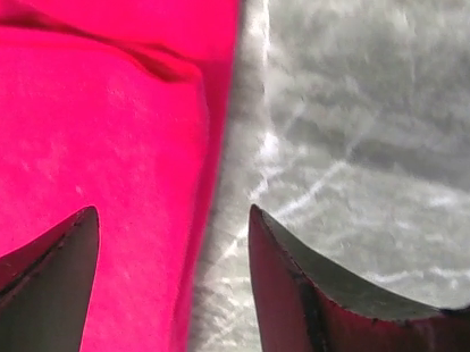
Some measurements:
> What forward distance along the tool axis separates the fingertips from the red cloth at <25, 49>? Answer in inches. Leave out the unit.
2.5
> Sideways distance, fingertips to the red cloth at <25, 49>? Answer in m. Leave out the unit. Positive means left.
+0.059
